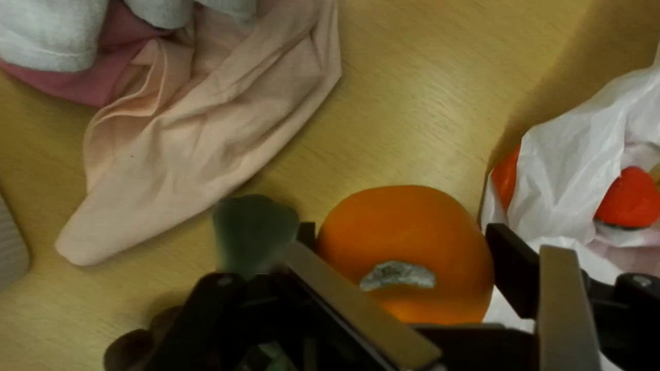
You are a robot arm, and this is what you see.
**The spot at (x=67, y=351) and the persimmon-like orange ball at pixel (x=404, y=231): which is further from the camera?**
The spot at (x=67, y=351) is the more distant one.

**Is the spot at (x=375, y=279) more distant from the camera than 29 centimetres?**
nope

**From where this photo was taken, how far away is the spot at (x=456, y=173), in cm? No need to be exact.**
Around 30 centimetres.

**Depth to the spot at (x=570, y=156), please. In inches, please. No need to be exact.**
Around 10 inches.

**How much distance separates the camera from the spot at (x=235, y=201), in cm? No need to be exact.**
About 26 centimetres from the camera.

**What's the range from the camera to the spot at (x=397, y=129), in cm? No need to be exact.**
Roughly 30 centimetres from the viewpoint.

